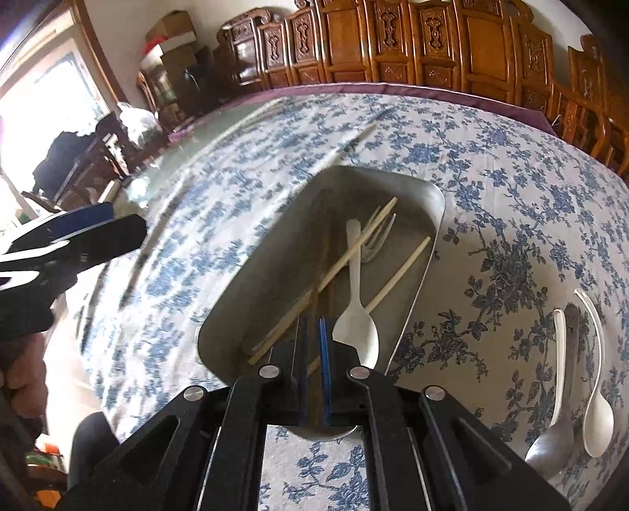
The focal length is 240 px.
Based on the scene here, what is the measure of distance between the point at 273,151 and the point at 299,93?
0.872 meters

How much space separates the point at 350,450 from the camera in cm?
13.0

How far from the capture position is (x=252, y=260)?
17.8 cm

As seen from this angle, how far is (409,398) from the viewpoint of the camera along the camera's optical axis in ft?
0.223

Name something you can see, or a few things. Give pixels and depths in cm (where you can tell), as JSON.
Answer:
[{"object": "white plastic spoon", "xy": [356, 330], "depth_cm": 16.5}, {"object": "metal spoon", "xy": [550, 444]}, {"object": "metal tray", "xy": [427, 197], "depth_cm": 18.7}, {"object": "metal fork", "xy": [379, 236], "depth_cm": 21.1}]

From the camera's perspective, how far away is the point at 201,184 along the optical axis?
388 mm

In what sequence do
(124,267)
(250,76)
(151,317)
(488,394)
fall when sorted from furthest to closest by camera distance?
(250,76), (124,267), (151,317), (488,394)

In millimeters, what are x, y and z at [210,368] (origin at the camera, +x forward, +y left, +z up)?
(136, 66, -66)

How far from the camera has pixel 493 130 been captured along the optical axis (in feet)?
1.003

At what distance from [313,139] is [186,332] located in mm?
352

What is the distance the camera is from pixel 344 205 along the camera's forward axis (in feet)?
0.794

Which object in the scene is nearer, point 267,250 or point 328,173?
point 267,250

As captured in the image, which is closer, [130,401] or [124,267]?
[130,401]

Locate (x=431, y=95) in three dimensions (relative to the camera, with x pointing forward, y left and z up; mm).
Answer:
(696, -465, 669)

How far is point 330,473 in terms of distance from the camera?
0.121m

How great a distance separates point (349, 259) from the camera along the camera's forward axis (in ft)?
0.663

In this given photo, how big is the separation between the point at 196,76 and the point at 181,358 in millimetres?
1753

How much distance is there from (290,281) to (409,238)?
117 mm
